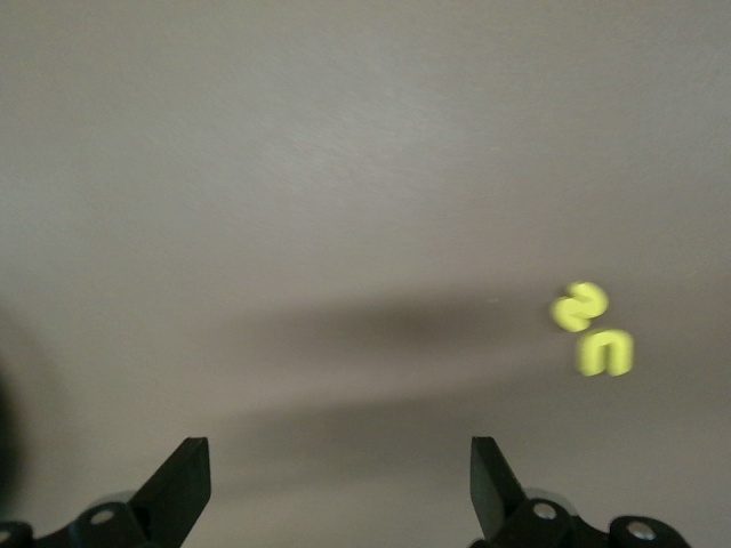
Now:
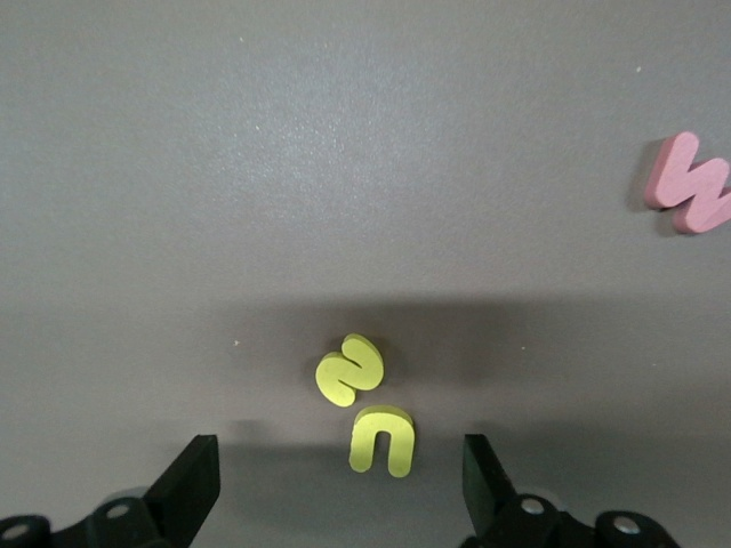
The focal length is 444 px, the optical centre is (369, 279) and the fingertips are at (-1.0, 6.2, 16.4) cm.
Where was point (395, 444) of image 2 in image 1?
[618, 351]
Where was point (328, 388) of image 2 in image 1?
[563, 321]
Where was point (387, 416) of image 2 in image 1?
[611, 333]
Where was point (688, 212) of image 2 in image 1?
out of view
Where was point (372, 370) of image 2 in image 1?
[598, 303]
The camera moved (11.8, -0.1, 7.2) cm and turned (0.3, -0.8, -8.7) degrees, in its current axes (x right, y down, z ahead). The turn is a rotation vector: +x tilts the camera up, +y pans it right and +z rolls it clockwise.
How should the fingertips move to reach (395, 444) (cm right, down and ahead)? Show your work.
In image 1: (618, 351)
Lens distortion: small
Without the rotation = (618, 351) rotated by (-0.3, 0.8, 8.7) degrees = (612, 392)
Parallax in x = 612 - 395 = 217 px
Pixels from centre = 612 - 369 = 243 px
Depth = (focal length · move right - pixels from centre · move ahead) / parallax = (444 · 11.8 - 243 · 7.2) / 217 = (5239.2 - 1749.6) / 217 = 3489.6 / 217 = 16.1 cm
Right of the camera = (x - centre x) · depth / focal length = (395 - 369) · 16.1 / 444 = 0.9 cm
Down from the camera = (y - centre y) · depth / focal length = (444 - 279) · 16.1 / 444 = 6.0 cm
Offset = (right, down, depth) - fingertips = (0.9, 6.0, 16.1) - (-1.0, 6.2, 16.4) = (1.9, -0.2, -0.3) cm
Is that point where the fingertips would close? maybe
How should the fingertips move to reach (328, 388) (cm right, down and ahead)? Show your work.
In image 1: (563, 321)
Lens distortion: small
Without the rotation = (563, 321) rotated by (-0.3, 0.8, 8.7) degrees = (562, 353)
Parallax in x = 562 - 328 = 234 px
Pixels from centre = 562 - 369 = 193 px
Depth = (focal length · move right - pixels from centre · move ahead) / parallax = (444 · 11.8 - 193 · 7.2) / 234 = (5239.2 - 1389.6) / 234 = 3849.6 / 234 = 16.5 cm
Right of the camera = (x - centre x) · depth / focal length = (328 - 369) · 16.5 / 444 = -1.5 cm
Down from the camera = (y - centre y) · depth / focal length = (388 - 279) · 16.5 / 444 = 4.1 cm
Offset = (right, down, depth) - fingertips = (-1.5, 4.1, 16.5) - (-1.0, 6.2, 16.4) = (-0.5, -2.1, 0.1) cm
Is that point where the fingertips would close? no
